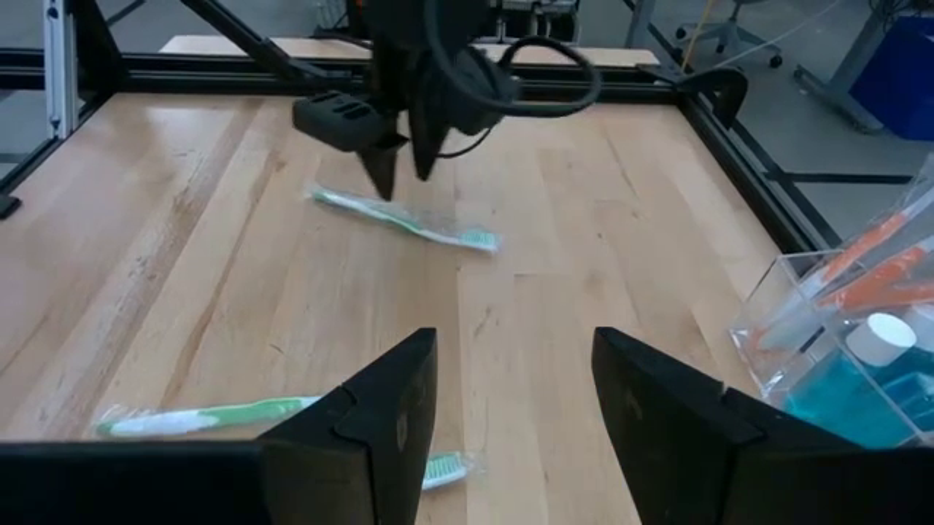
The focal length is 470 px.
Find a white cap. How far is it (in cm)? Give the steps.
Pixel: (880, 340)
Endpoints: (860, 358), (902, 321)
Size in the image = sqrt((902 - 860)^2 + (358 - 321)^2) = 56 px
Real size: about 2.9 cm
Depth = focal length * real size / size in the image = 470 * 2.9 / 56 = 24.3 cm
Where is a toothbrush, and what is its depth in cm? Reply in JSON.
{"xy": [170, 423], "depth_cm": 28.8}
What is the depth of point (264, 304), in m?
0.361
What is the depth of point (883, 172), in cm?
210.3
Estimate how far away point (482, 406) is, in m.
0.312
